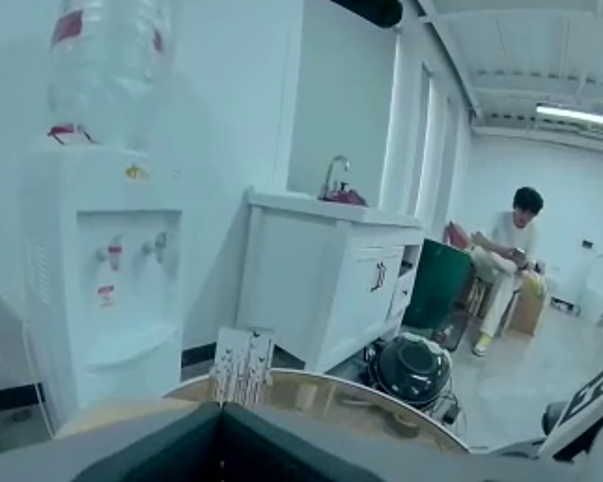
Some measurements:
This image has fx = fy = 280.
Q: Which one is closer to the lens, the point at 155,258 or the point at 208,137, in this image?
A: The point at 155,258
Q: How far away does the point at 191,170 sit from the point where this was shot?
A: 95cm
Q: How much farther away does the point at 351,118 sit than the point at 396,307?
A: 34cm
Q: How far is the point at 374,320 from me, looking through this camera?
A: 135cm
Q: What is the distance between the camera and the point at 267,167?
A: 125cm
